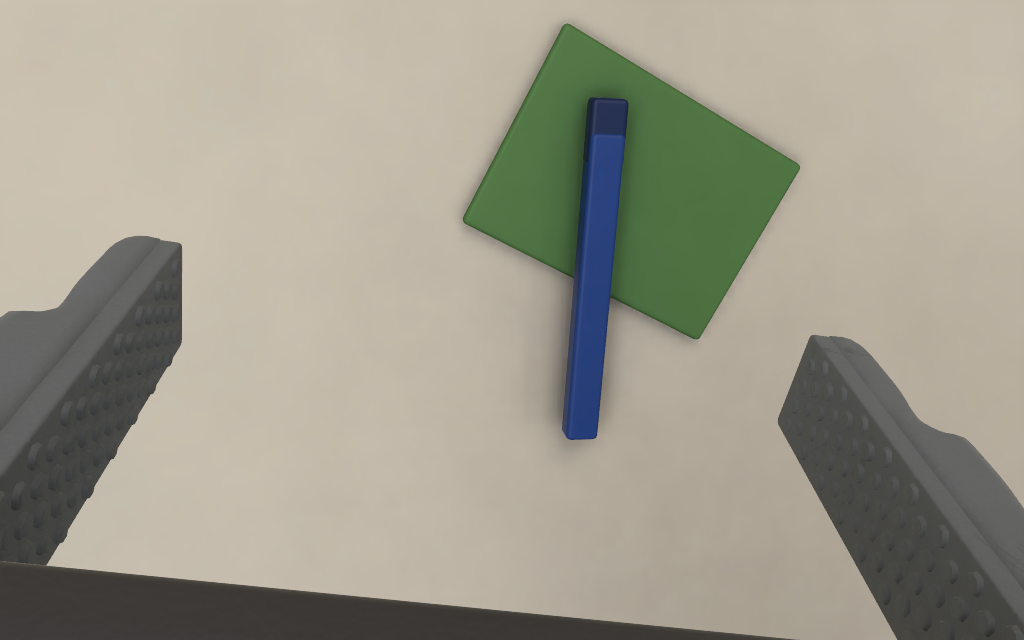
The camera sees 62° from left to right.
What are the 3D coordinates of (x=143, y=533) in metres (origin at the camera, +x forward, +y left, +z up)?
(0.329, 0.142, -0.083)

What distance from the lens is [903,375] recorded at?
1.228 ft

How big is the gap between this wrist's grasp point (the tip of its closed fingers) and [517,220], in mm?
169

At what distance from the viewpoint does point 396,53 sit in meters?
0.29

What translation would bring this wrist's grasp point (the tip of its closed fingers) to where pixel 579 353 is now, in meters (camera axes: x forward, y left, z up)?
(0.173, -0.028, -0.010)

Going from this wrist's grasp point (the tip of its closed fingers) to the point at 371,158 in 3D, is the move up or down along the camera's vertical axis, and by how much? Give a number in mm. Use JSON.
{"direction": "up", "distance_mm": 61}

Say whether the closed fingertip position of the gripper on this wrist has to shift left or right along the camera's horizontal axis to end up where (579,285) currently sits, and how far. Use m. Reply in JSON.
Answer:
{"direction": "right", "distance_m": 0.027}

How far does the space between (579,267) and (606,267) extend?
0.033 feet

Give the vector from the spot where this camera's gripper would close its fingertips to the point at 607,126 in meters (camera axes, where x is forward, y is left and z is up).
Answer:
(0.150, -0.036, 0.072)

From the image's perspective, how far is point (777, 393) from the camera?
1.197 feet

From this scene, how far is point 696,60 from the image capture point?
1.035ft

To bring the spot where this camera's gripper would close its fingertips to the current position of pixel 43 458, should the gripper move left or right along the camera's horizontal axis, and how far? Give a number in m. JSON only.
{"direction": "left", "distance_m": 0.050}

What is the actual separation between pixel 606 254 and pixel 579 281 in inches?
0.56

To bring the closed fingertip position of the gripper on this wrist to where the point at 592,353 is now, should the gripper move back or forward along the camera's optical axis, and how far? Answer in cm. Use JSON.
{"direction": "forward", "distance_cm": 17.4}

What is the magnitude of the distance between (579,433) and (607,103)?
0.416 feet

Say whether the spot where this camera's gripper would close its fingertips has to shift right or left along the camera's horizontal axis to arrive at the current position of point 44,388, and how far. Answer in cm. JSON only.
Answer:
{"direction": "left", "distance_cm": 5.3}

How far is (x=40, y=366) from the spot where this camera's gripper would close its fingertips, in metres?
0.07

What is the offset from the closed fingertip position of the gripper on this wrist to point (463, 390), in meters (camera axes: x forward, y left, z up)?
(0.184, 0.017, -0.025)

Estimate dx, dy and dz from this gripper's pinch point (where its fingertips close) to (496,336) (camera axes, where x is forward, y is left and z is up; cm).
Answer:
(18.0, 0.4, -0.3)

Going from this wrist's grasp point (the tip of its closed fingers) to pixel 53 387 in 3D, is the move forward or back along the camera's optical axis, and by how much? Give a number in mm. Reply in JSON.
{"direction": "back", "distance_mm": 52}
